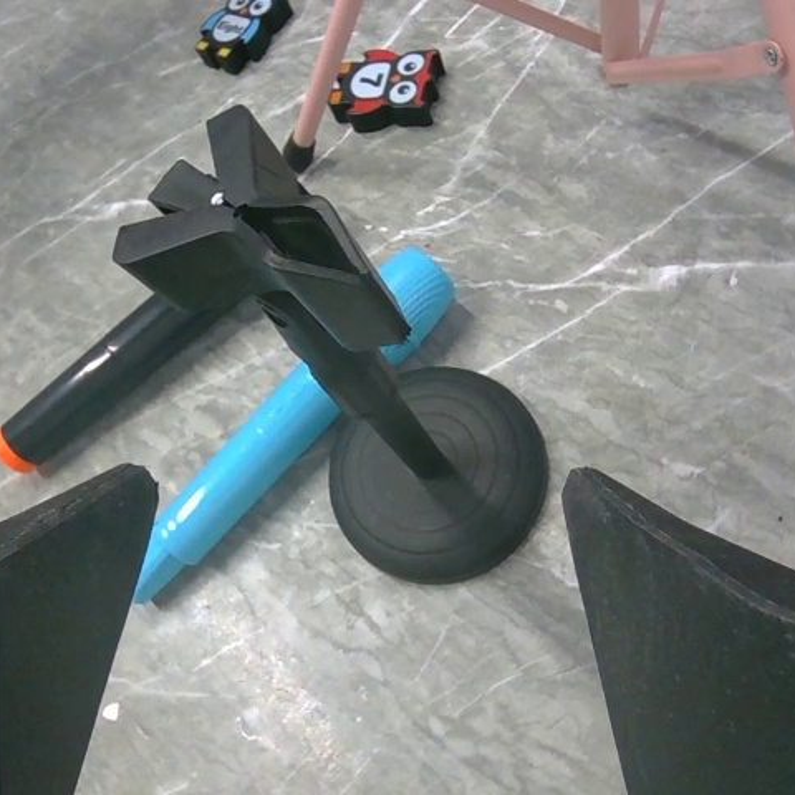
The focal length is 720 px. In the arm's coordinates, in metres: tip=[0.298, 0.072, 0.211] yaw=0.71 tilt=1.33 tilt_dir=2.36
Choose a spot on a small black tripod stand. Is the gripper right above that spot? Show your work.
Small black tripod stand: at (438, 467)
Going straight down, the gripper lands at: (509, 620)
Gap right in the picture ≈ -0.025 m
Gap up in the picture ≈ 0.068 m
Picture right, in the arm's axes = (cos(yaw), sin(yaw)) = (cos(0.71), sin(0.71)) = (0.758, 0.652)
Picture up, in the arm's axes = (-sin(yaw), cos(yaw)) = (-0.652, 0.758)
Move = gap right × picture right + gap up × picture up = -0.025 × (0.758, 0.652) + 0.068 × (-0.652, 0.758) = (-0.063, 0.035) m
New position = tip + move = (0.298, 0.072) + (-0.063, 0.035) = (0.235, 0.107) m
Distance to move = √((-0.063)² + 0.035²) = 0.072 m
Lined up (within 0.02 m)? 0.072 ≥ 0.02, so no
